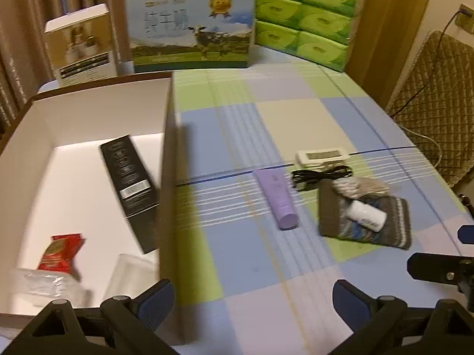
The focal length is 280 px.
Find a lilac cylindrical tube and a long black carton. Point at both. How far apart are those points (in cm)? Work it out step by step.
Lilac cylindrical tube: at (278, 198), depth: about 36.0 cm
Long black carton: at (130, 187), depth: about 27.3 cm
Offset in the image plane: about 16.2 cm
Depth offset = 36.0 - 27.3 = 8.7 cm
Total distance = sqrt(offset in the image plane^2 + depth offset^2) = sqrt(16.2^2 + 8.7^2) = 18.4 cm
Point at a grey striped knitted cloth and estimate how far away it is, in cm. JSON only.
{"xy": [334, 219], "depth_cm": 35.3}
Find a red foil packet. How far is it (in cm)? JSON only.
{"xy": [61, 253], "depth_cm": 26.9}
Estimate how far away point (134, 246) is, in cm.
32.1
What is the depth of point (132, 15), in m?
0.44
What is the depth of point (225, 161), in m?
0.42
